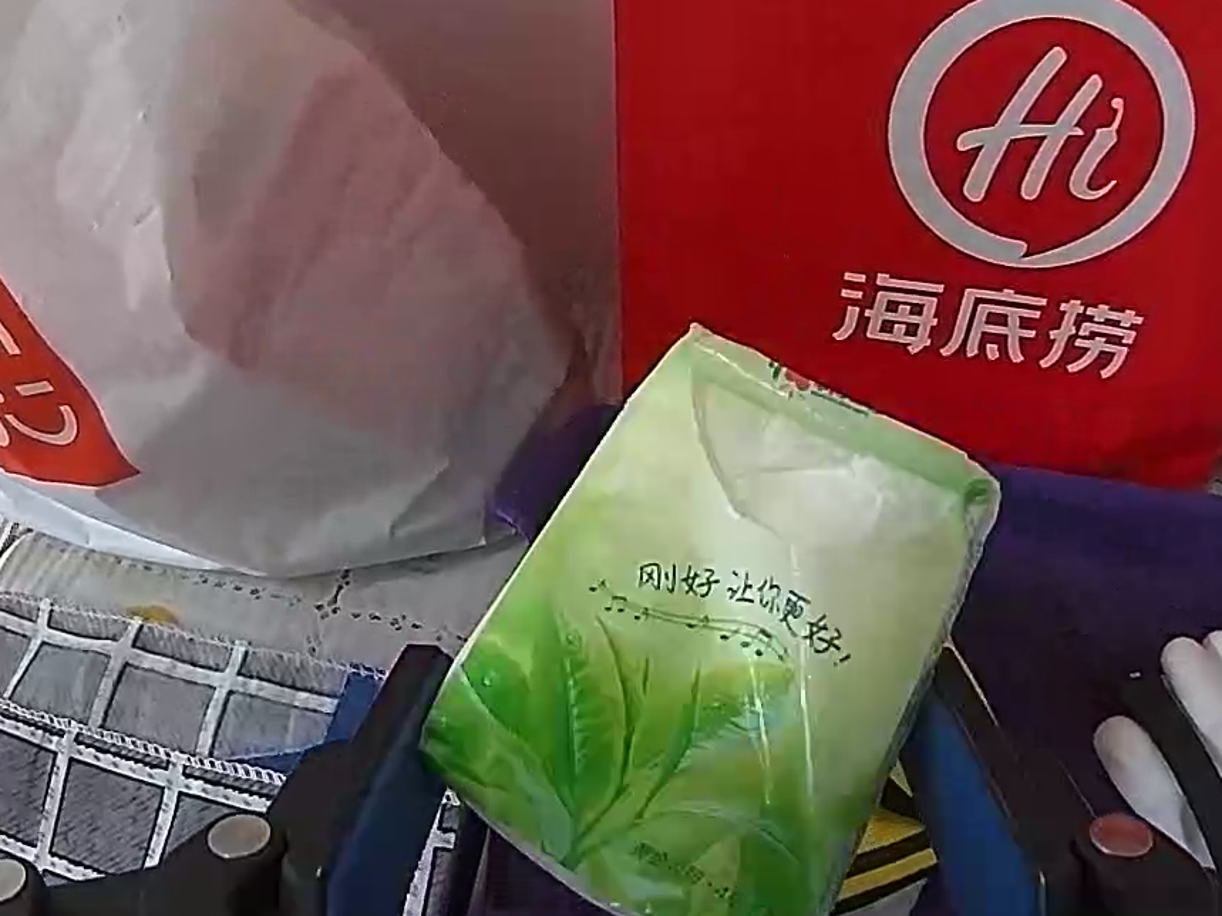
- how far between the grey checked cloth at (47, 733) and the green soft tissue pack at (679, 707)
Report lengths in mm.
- Just about 252 millimeters.
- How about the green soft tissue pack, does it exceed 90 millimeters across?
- No.
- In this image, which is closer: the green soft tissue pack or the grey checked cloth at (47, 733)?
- I'd say the green soft tissue pack.
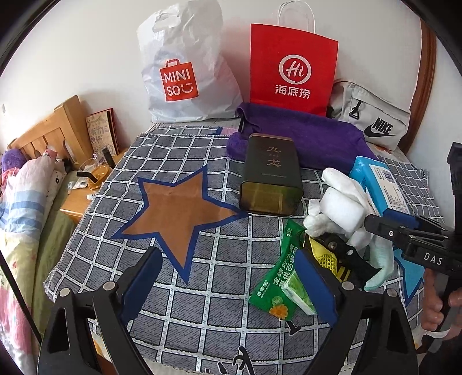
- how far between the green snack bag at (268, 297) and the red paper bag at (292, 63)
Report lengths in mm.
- Just about 489 millimeters.
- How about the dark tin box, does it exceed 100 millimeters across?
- No.
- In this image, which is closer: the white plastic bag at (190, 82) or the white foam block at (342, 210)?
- I'd say the white foam block.
